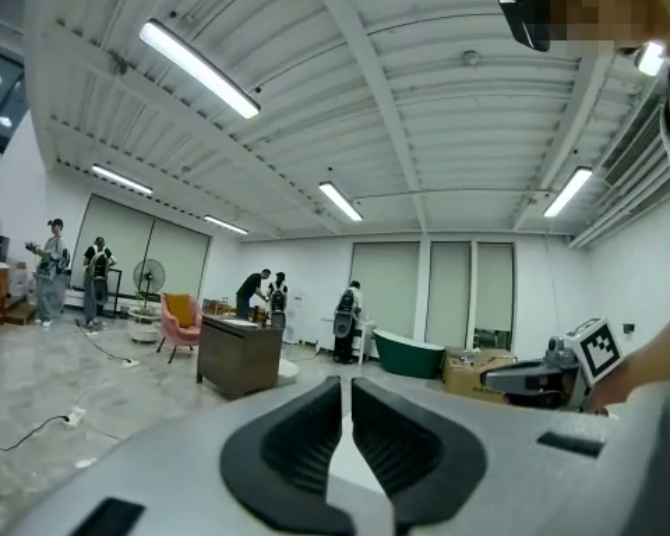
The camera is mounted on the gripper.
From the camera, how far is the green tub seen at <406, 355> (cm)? 327.4 centimetres.
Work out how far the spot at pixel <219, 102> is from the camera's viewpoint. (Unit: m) It's about 1.787 metres away.
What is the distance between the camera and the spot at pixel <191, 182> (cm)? Somewhere near 352.6 centimetres.
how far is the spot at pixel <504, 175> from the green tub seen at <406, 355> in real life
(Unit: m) About 3.146 metres, straight-line.
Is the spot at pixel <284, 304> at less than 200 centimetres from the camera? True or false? False.
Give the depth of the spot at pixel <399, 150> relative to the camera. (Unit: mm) Depth: 2093 millimetres.
